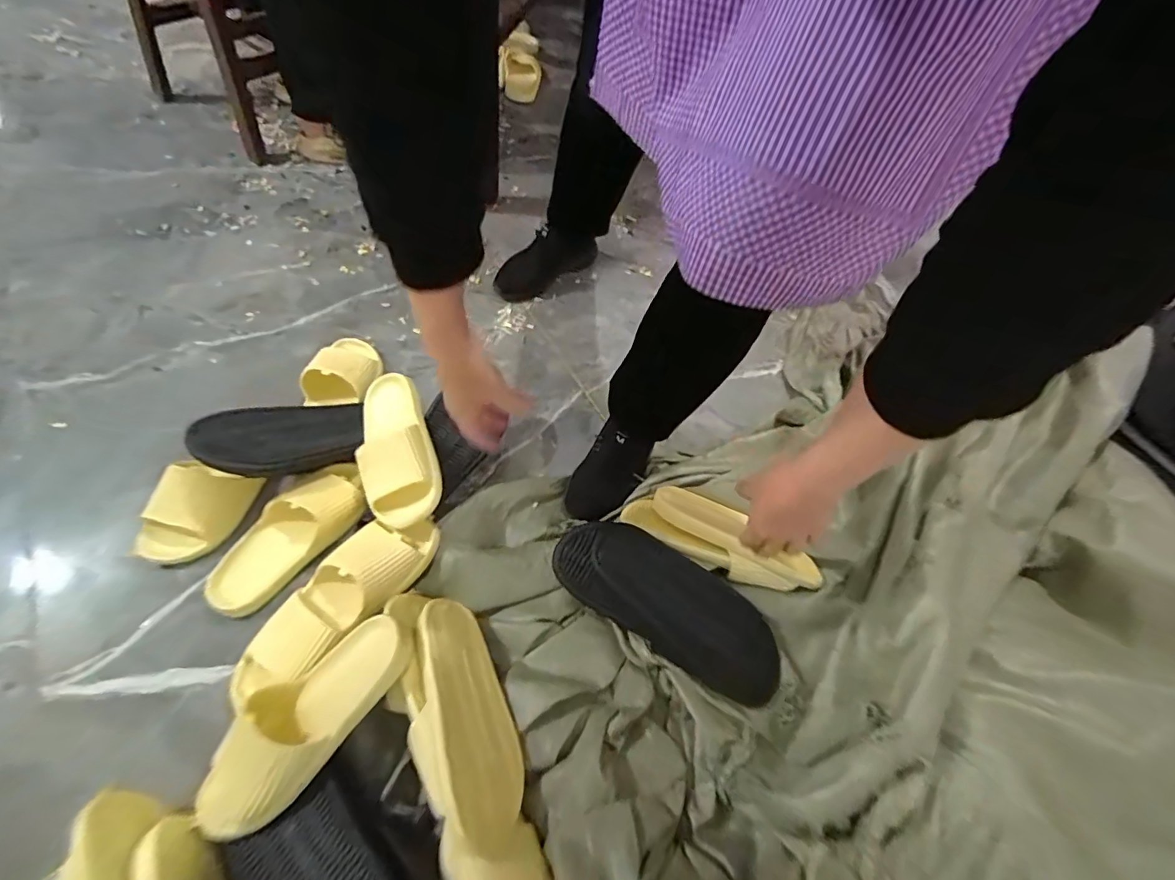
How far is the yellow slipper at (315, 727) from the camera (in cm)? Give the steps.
Opposite edges: (388, 615), (201, 832)
Physical size across the view ≈ 29.4 cm
Apparent size = sqrt((388 - 201)^2 + (832 - 615)^2) = 286 px
Focal length ≈ 500 px
Depth = focal length * physical size / apparent size = 500 * 29.4 / 286 = 51.4 cm
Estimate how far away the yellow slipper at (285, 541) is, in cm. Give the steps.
Opposite edges: (208, 604), (357, 472)
Physical size across the view ≈ 27.2 cm
Apparent size = sqrt((357 - 208)^2 + (604 - 472)^2) = 199 px
Depth = focal length * physical size / apparent size = 500 * 27.2 / 199 = 68.3 cm
